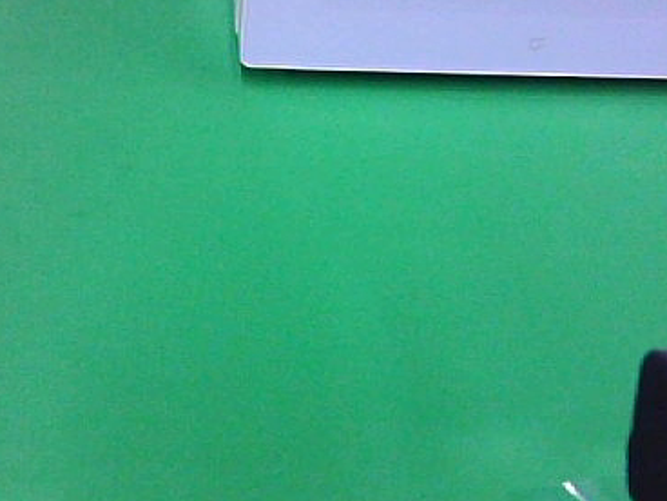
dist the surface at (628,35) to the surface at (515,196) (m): 0.10
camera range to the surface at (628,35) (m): 0.47
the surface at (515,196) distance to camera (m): 0.46
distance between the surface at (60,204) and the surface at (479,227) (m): 0.21
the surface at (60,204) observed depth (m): 0.43
